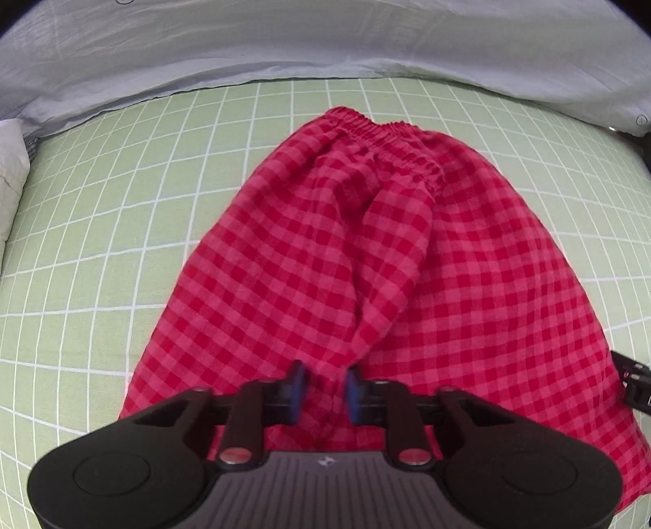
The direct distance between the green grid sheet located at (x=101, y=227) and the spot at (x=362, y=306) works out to 22.7 centimeters.
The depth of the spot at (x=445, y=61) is 26.3 centimeters.
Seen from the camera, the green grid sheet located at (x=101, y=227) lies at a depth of 20.6 centimeters.
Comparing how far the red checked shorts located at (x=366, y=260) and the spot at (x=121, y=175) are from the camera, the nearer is the red checked shorts located at (x=366, y=260).
